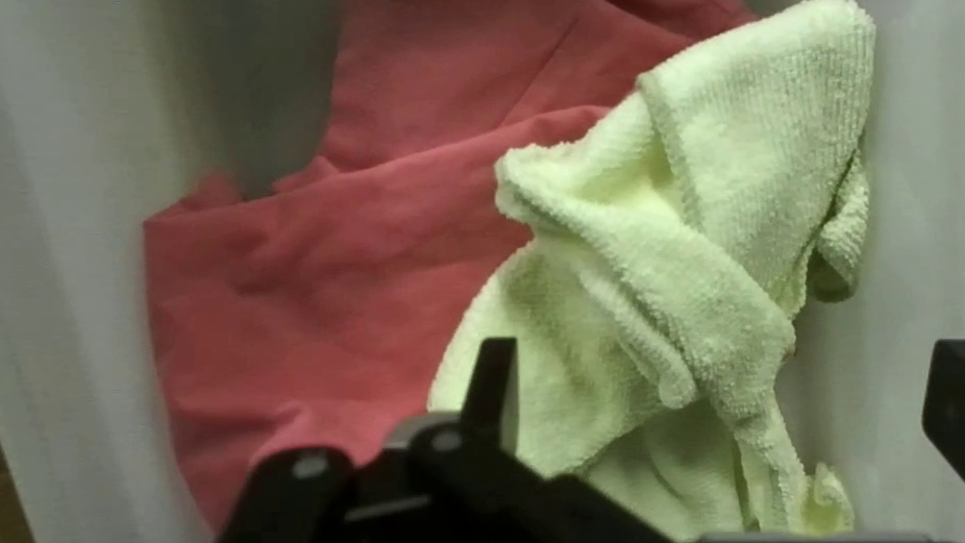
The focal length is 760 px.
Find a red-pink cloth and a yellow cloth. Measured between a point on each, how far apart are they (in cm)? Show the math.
Red-pink cloth: pixel (328, 298), depth: about 26.1 cm
Yellow cloth: pixel (713, 236), depth: about 21.3 cm
Offset across the image: about 12.5 cm
Depth offset = 26.1 - 21.3 = 4.8 cm
Total distance = sqrt(offset across the image^2 + depth offset^2) = sqrt(12.5^2 + 4.8^2) = 13.4 cm
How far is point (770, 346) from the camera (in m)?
0.227
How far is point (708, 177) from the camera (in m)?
0.212
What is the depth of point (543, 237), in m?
0.212
